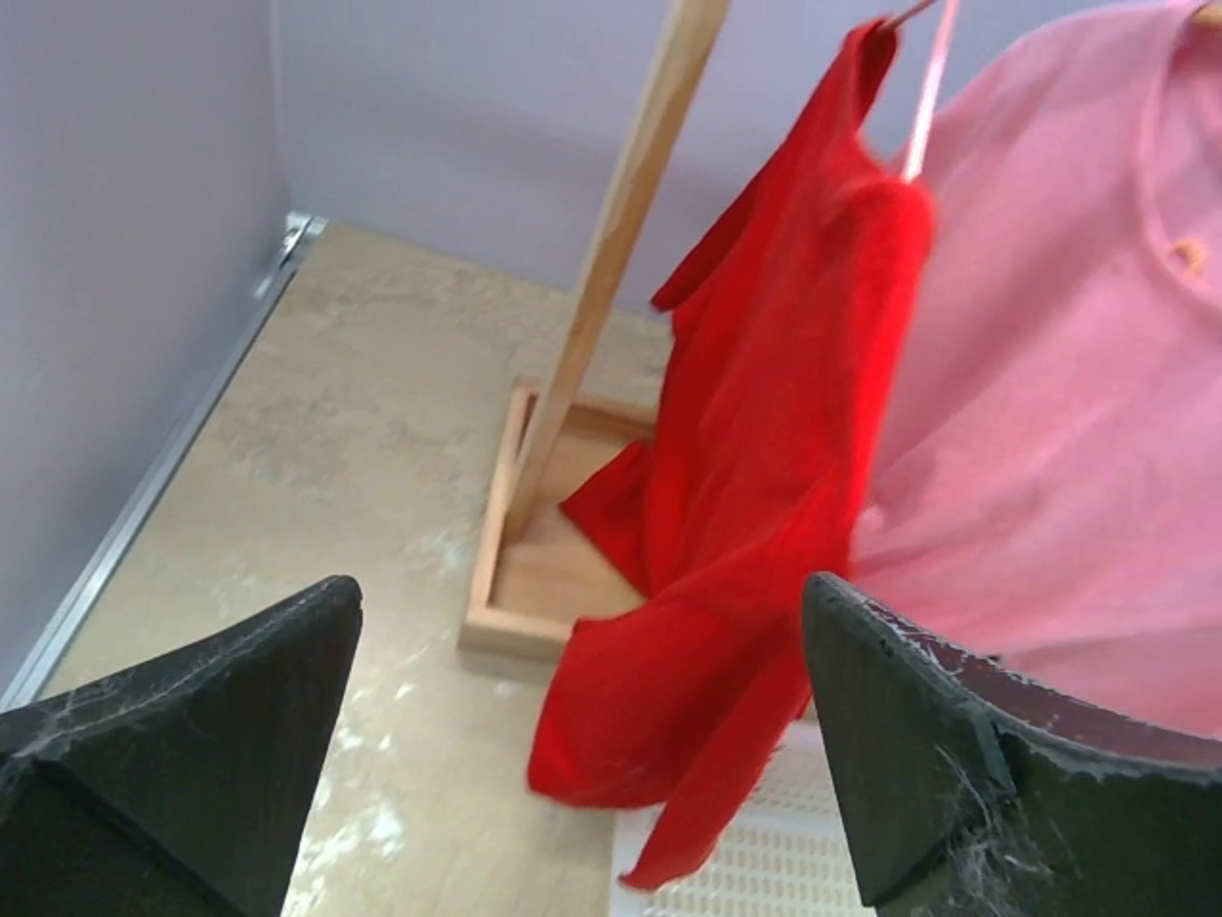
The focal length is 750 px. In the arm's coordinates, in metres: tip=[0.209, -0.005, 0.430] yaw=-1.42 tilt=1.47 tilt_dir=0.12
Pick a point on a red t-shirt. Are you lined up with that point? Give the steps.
Red t-shirt: pixel (676, 696)
Where the gripper would land if it went straight down: (424, 879)
Gap right in the image ~ 0.069 m
Gap up in the image ~ 0.028 m
Image right, in the arm's axes = (cos(yaw), sin(yaw)) = (cos(-1.42), sin(-1.42)) = (0.150, -0.989)
Image up, in the arm's axes = (-sin(yaw), cos(yaw)) = (0.989, 0.150)
Move = gap right * image right + gap up * image up = 0.069 * (0.150, -0.989) + 0.028 * (0.989, 0.150) = (0.038, -0.064) m
Goal = tip + move = (0.209, -0.005) + (0.038, -0.064) = (0.247, -0.069) m
Distance to move = sqrt(0.038**2 + (-0.064)**2) = 0.074 m
Lined up (within 0.02 m)? 0.074 >= 0.02, so no
